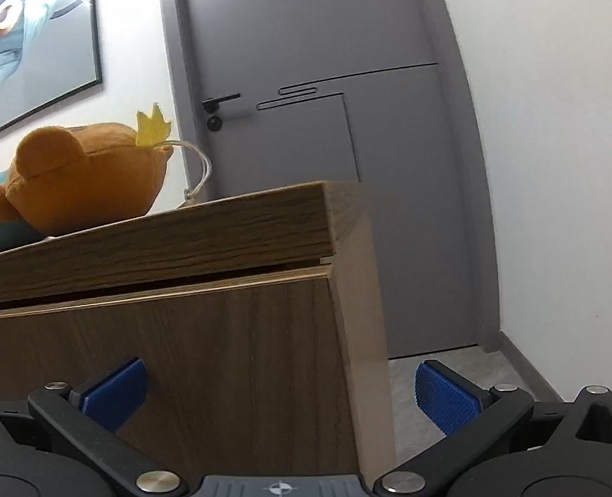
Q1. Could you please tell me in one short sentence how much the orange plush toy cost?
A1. I can't tell the toy's price from this photo.

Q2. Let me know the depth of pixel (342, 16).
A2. 1205 millimetres

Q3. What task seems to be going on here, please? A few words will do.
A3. Unclear; perhaps approaching a wooden cabinet.

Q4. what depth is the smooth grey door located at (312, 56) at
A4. 1237 millimetres

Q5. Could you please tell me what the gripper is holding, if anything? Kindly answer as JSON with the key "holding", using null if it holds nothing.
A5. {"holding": null}

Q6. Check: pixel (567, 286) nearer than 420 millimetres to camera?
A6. no

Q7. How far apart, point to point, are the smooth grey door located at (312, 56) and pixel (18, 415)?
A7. 1339 millimetres

